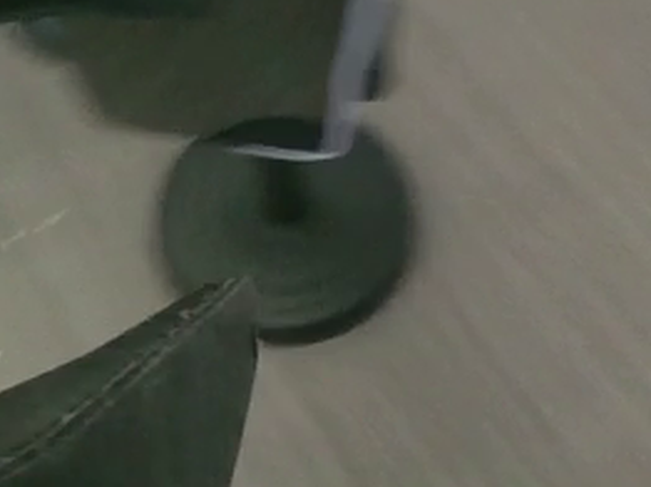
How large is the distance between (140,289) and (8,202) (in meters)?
0.073

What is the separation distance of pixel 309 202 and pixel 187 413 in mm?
316

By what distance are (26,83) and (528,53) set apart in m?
0.245

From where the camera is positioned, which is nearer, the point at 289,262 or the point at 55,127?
the point at 289,262

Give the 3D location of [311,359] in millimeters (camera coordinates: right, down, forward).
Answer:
(-5, 48, 418)

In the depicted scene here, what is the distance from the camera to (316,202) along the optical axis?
0.440 metres

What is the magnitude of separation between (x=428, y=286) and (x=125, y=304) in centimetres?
12.8

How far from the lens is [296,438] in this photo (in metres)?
0.402

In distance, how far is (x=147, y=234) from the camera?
1.466 ft

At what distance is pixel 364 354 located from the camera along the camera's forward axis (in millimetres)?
419

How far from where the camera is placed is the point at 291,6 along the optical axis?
193mm

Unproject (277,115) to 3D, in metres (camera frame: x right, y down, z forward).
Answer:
(-0.011, -0.031, 0.240)

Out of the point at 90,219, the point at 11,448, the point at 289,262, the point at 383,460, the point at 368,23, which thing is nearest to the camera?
the point at 11,448

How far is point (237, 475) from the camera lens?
0.396 m

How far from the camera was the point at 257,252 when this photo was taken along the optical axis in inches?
16.79

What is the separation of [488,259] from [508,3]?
0.521 ft

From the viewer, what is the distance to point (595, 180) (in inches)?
18.21

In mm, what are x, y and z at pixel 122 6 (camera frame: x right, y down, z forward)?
(-36, -44, 186)

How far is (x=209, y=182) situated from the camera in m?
0.446

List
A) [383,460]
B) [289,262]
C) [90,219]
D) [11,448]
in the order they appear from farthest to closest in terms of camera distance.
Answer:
[90,219] → [289,262] → [383,460] → [11,448]

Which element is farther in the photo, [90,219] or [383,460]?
[90,219]

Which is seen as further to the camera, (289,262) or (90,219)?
(90,219)

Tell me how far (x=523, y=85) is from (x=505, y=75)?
0.035 ft
